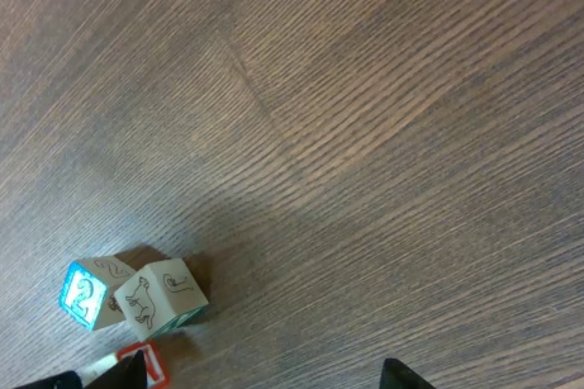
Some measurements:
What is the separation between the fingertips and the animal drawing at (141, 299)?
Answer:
12.4 cm
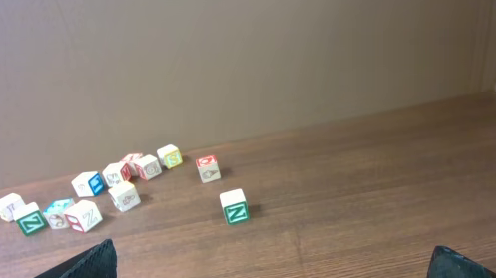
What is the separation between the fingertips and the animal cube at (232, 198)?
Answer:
31.9 cm
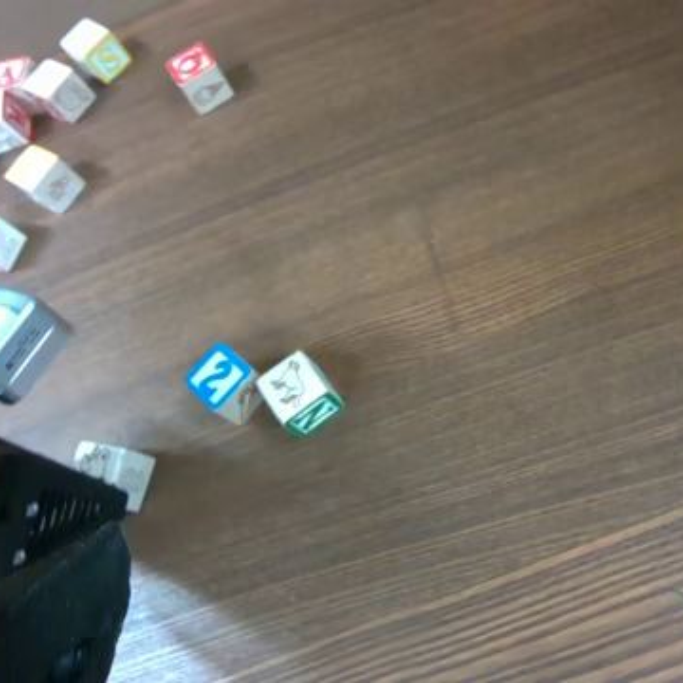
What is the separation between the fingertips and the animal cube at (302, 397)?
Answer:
22.8 cm
